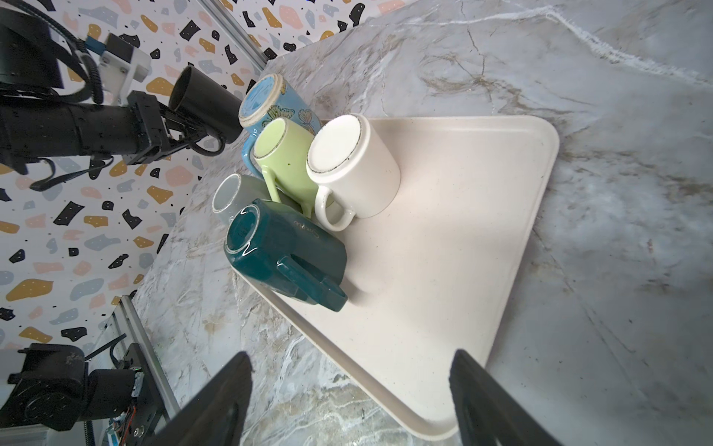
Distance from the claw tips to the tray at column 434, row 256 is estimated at 6.4 in.
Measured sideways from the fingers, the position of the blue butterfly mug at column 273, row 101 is 4.0 in to the left.
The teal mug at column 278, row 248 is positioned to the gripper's left.
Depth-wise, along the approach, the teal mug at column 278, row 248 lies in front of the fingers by 4.9 in.
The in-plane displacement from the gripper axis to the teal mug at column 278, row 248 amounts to 2.6 in to the left and 1.2 in down.
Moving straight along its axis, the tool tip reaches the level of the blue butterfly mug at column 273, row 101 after 11.1 in.
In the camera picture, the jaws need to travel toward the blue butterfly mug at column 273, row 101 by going up.
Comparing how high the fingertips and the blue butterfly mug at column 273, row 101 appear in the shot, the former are lower.
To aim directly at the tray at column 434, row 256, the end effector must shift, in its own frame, down.
